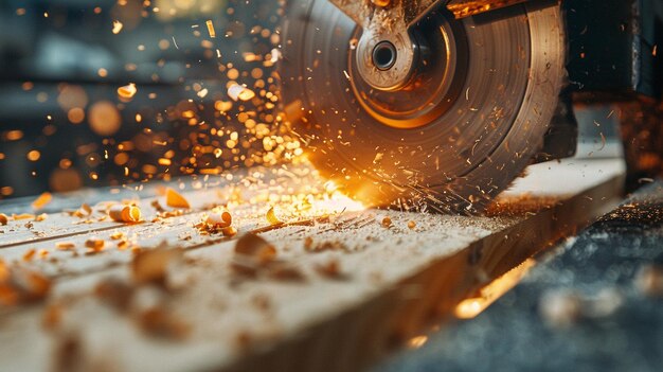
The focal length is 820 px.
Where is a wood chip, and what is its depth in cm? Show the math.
Position in the image: (163, 324)
Edges: (139, 317), (187, 332)
Span in the image = √((187 − 139)² + (332 − 317)²) = 50 px
Physical span ≈ 2.0 cm
Depth = focal length × physical span ÷ span in the image = 820 × 2.0 ÷ 50 = 32.8 cm
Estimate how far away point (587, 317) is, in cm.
35.7
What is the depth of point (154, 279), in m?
0.373
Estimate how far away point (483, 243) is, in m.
0.459
